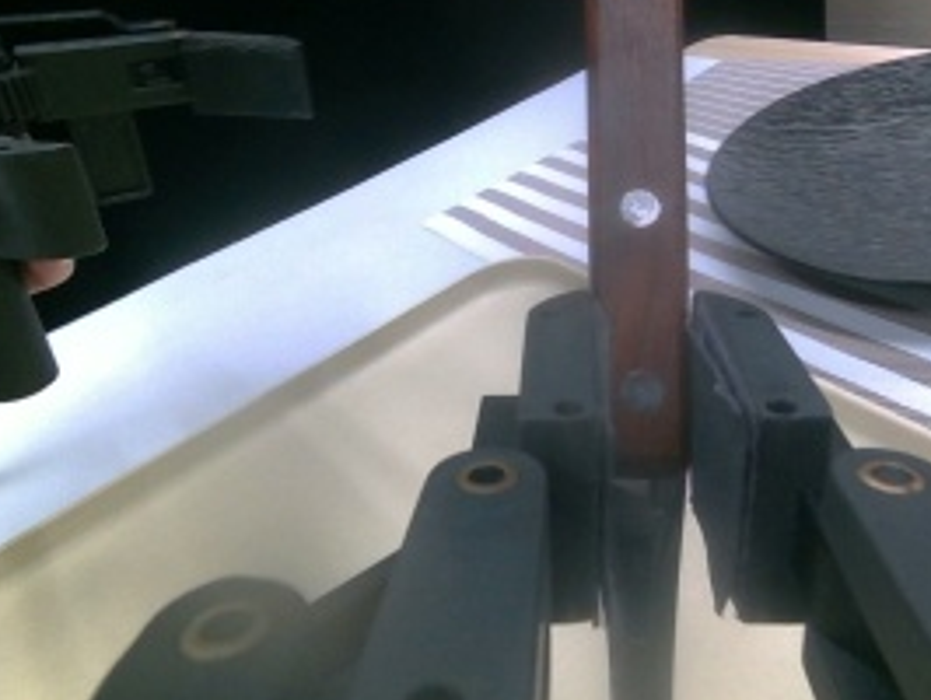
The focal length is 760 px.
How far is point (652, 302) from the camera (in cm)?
8.9
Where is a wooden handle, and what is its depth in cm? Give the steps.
Pixel: (642, 180)
Edge pixels: (589, 184), (683, 182)
Apparent span = √((683 - 589)² + (184 - 182)²) = 94 px
True span ≈ 1.1 cm
Depth = focal length × true span / apparent span = 760 × 1.1 / 94 = 8.9 cm
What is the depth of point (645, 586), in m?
0.089
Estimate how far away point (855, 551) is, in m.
0.063
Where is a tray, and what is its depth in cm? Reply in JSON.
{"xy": [278, 498], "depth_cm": 26.8}
